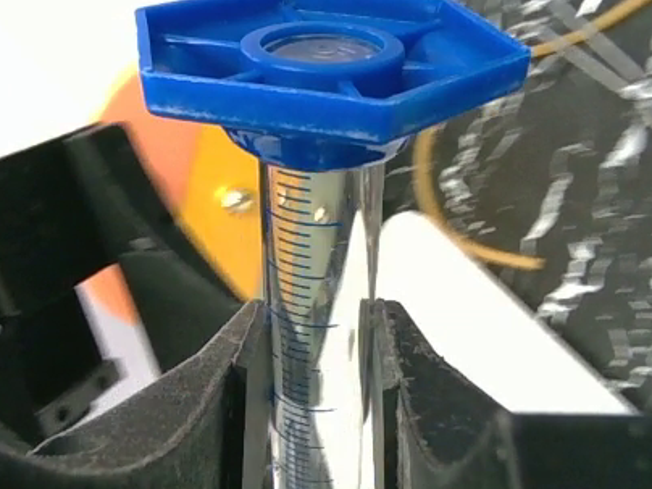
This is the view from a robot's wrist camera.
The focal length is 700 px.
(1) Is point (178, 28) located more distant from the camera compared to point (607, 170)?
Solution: no
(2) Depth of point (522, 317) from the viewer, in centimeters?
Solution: 46.0
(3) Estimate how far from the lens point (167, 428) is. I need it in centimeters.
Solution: 8.1
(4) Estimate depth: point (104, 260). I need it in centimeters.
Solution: 25.3
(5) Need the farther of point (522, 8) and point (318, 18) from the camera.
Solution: point (522, 8)
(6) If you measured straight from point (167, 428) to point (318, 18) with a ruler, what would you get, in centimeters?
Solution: 7.2
